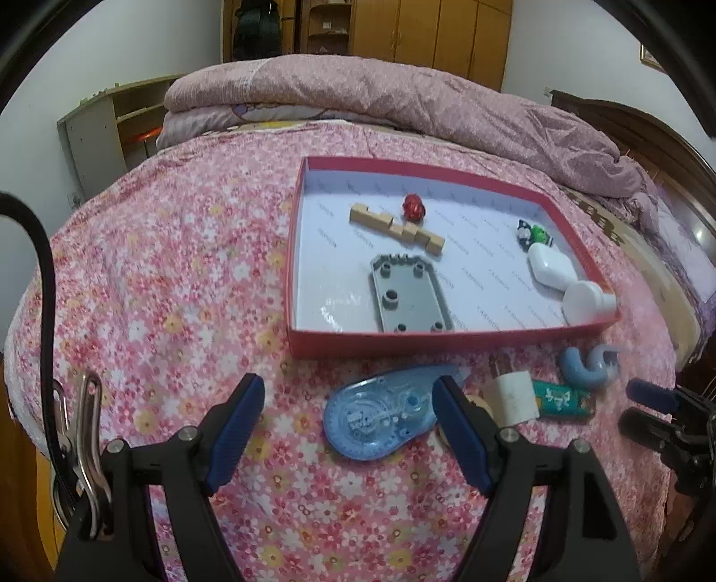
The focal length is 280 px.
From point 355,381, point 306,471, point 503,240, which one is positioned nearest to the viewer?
point 306,471

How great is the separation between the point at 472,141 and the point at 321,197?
0.58m

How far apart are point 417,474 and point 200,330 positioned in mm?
148

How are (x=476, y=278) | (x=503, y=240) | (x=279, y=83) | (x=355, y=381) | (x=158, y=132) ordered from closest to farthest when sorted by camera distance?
(x=355, y=381)
(x=476, y=278)
(x=503, y=240)
(x=279, y=83)
(x=158, y=132)

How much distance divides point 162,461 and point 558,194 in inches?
25.10

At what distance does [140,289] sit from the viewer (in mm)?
135

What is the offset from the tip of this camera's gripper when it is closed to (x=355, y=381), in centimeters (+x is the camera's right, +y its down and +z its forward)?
(0.5, 0.6, 1.4)

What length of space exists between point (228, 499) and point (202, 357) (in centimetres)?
8.1

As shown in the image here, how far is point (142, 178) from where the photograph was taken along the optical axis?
26.1 centimetres

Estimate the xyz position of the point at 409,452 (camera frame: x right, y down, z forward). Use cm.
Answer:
(3.2, 7.6, 12.5)

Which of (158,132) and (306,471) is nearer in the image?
(306,471)

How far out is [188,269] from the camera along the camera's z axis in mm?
173

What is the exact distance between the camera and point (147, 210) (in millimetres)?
205

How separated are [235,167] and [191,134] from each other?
509 millimetres

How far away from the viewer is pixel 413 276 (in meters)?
0.18

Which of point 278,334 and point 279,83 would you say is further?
point 279,83

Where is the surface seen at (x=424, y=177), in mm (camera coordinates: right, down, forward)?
(75, -123, 236)

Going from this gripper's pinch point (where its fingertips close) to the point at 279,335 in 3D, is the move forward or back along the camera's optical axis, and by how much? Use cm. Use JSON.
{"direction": "forward", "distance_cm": 2.3}

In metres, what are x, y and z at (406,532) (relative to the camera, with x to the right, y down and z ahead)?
(0.030, 0.112, 0.099)

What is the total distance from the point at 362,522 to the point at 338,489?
0.071ft

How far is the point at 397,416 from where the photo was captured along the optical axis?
124 millimetres

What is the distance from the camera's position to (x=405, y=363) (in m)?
0.15

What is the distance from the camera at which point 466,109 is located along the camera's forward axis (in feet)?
1.80

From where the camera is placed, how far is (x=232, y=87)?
500 mm

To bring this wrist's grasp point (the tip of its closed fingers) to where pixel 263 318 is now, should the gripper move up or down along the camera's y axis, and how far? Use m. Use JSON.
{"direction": "up", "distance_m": 0.027}

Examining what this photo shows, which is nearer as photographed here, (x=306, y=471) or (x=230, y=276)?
(x=306, y=471)

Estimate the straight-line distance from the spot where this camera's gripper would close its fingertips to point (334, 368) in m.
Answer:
0.02
